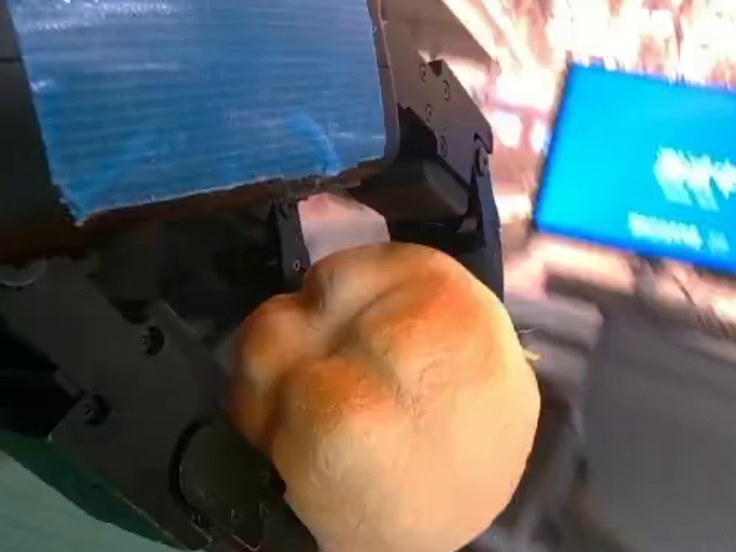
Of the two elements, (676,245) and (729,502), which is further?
(676,245)

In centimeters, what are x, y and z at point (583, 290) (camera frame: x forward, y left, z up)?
(114.7, -43.5, -3.0)

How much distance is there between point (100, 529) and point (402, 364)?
32.4 cm

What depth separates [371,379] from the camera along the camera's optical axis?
0.101 m

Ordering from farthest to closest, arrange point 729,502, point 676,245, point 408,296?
point 676,245
point 729,502
point 408,296

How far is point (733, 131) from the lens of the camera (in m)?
1.010

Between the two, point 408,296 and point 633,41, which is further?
point 633,41

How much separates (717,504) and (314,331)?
0.932 m

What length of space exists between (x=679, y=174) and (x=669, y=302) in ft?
0.952

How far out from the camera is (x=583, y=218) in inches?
43.42

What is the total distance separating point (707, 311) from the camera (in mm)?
1192

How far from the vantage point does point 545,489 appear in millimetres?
1016

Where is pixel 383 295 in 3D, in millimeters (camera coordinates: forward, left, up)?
(117, -3, -4)

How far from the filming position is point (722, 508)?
814 millimetres

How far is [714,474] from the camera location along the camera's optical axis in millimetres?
815

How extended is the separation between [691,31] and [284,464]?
409.2cm

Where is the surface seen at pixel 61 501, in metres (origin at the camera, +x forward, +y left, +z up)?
(0.359, 0.188, -0.138)

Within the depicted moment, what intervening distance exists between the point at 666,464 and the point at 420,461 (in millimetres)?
911

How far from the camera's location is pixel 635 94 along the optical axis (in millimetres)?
1038

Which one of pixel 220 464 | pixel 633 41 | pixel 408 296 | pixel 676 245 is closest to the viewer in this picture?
pixel 220 464

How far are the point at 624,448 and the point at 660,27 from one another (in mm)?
3280

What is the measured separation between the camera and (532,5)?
344.5cm

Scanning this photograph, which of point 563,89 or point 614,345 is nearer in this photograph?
point 614,345
